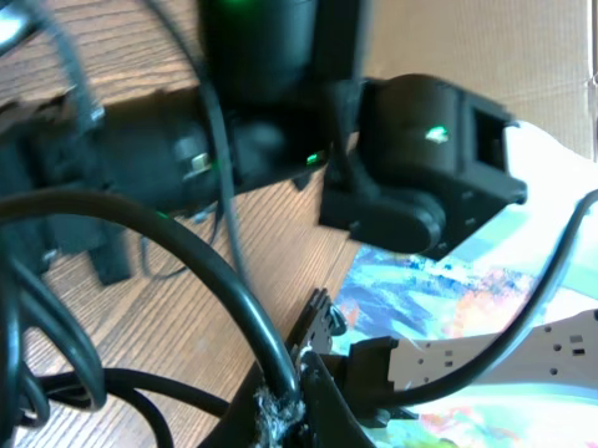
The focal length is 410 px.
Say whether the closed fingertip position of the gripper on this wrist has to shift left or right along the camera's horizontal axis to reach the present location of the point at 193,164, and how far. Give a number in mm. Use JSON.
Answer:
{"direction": "left", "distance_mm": 44}

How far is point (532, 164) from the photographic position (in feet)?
0.617

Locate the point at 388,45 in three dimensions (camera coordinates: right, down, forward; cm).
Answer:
(17.3, -34.8, 78.7)

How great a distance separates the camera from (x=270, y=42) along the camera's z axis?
0.491 feet

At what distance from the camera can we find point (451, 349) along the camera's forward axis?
0.379 m

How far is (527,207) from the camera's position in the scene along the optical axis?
0.594 feet

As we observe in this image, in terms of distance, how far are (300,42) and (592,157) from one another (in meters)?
0.808

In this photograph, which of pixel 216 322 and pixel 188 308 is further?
pixel 216 322

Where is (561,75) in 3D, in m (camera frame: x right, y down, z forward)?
(0.468, -0.266, 0.720)

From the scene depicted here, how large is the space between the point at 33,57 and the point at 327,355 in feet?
1.373

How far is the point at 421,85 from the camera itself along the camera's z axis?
185 mm

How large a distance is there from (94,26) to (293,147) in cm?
24.5

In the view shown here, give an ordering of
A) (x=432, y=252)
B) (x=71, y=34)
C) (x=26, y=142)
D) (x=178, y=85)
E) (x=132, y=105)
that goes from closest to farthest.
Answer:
(x=26, y=142) → (x=132, y=105) → (x=432, y=252) → (x=71, y=34) → (x=178, y=85)

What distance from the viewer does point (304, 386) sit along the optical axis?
7.3cm

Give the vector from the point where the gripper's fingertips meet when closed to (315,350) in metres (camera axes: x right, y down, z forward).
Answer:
(0.024, 0.137, 0.452)

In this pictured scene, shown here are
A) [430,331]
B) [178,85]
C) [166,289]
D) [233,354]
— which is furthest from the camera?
[430,331]

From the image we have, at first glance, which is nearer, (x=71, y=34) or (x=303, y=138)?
(x=303, y=138)

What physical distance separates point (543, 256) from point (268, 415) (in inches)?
7.21

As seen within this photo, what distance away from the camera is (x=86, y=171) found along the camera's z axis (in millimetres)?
151

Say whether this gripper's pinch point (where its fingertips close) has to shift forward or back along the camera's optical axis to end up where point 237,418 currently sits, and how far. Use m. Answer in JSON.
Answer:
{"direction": "back", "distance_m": 0.033}

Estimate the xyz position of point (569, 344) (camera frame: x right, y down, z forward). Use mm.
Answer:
(208, 92, 310)

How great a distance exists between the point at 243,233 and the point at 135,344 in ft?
0.609

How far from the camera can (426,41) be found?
2.507ft

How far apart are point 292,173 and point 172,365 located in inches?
9.89

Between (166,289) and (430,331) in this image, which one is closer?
(166,289)

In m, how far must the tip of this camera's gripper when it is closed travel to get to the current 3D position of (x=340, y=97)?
0.110

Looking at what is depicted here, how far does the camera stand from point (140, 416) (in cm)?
32.8
